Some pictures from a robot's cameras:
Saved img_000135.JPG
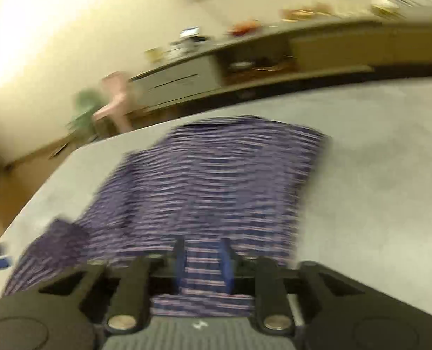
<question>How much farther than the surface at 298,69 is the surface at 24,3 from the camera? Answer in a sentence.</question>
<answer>The surface at 24,3 sits deeper in the scene than the surface at 298,69, by 0.32 metres.</answer>
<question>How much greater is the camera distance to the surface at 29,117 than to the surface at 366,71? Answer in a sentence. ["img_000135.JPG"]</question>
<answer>The distance from the camera to the surface at 29,117 exceeds that to the surface at 366,71 by 1.63 metres.</answer>
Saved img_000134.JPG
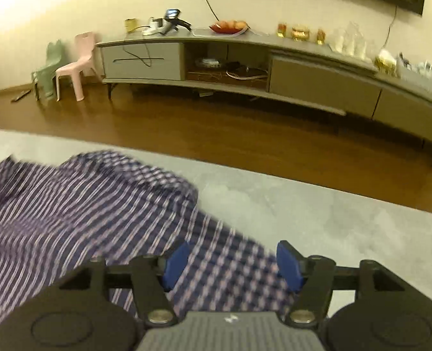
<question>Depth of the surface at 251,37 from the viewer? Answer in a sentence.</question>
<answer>The estimated depth of the surface at 251,37 from the camera is 1.19 metres.</answer>
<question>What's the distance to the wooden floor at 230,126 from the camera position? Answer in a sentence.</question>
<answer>The image puts the wooden floor at 230,126 at a depth of 1.34 metres.</answer>
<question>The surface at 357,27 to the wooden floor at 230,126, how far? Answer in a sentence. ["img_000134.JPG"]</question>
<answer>Taking depth into account, the surface at 357,27 and the wooden floor at 230,126 are 1.01 metres apart.</answer>
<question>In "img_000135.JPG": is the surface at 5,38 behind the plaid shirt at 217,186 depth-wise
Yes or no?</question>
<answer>yes</answer>
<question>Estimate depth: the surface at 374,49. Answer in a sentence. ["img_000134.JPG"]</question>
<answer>The distance from the camera to the surface at 374,49 is 1.10 metres.</answer>
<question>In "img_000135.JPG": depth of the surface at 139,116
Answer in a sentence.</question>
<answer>The surface at 139,116 is at a depth of 2.42 metres.</answer>
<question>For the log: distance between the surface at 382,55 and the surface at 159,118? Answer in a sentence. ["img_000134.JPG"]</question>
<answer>A string stretched from the surface at 382,55 to the surface at 159,118 would measure 1.44 metres.</answer>
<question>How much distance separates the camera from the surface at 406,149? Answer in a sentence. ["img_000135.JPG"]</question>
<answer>The camera is separated from the surface at 406,149 by 0.30 metres.</answer>
